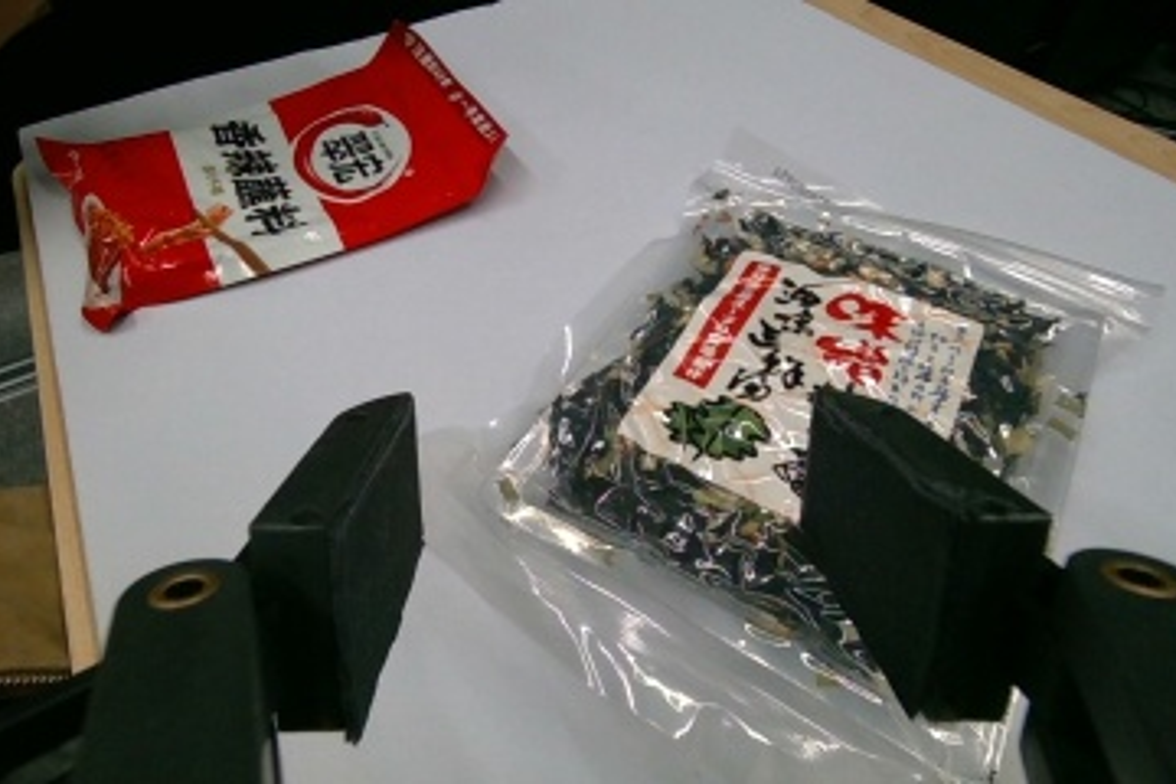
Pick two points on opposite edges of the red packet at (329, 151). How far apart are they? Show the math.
Physical span ≈ 20.5 cm
Opposite edges: (81, 231), (479, 103)
Span in pixels = sqrt((479 - 81)^2 + (231 - 103)^2) = 418 px
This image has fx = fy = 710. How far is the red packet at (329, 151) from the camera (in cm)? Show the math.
Depth = focal length * physical span / span in pixels = 710 * 20.5 / 418 = 34.8 cm
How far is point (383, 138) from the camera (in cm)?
39.1
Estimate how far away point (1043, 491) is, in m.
0.229
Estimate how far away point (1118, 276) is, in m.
0.290
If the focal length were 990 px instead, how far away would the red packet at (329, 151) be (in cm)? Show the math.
Depth = focal length * physical span / span in pixels = 990 * 20.5 / 418 = 48.6 cm
